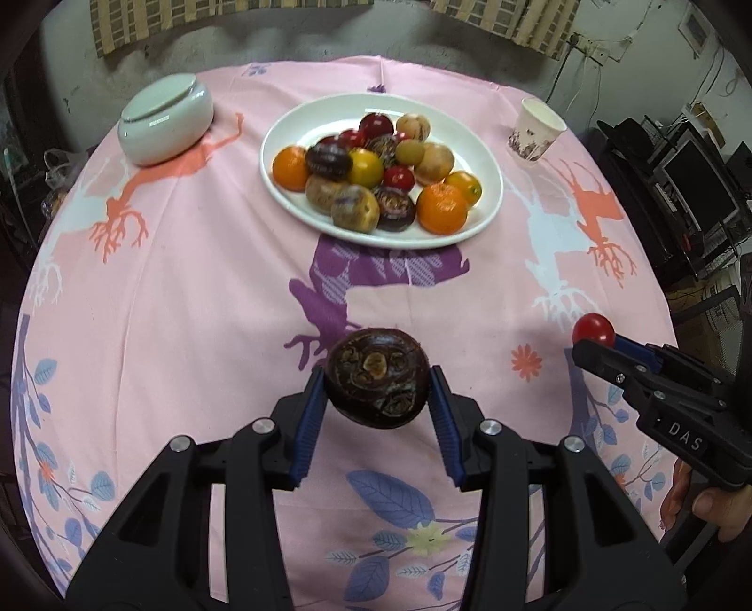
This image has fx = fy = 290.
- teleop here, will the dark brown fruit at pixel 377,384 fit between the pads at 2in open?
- Yep
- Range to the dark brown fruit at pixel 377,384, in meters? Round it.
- 0.11m
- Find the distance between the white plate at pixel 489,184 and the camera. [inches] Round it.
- 11in
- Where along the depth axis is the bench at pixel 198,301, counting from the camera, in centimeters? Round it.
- 20cm
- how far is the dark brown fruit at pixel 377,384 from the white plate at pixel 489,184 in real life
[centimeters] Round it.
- 27cm
